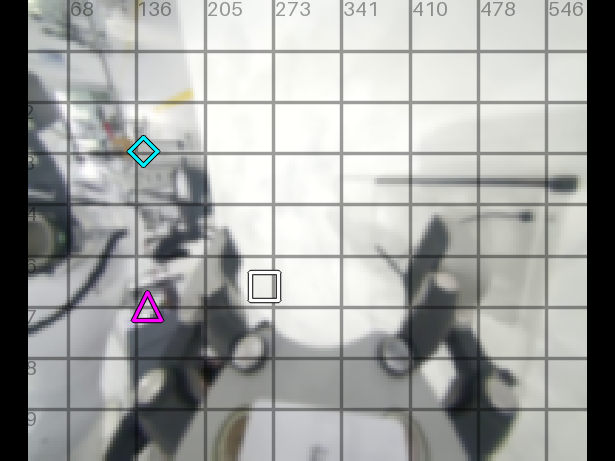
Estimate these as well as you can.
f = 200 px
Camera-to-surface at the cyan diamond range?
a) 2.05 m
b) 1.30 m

a

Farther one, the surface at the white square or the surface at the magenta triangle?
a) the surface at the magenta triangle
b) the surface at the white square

a

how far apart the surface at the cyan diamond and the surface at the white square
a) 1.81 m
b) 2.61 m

b

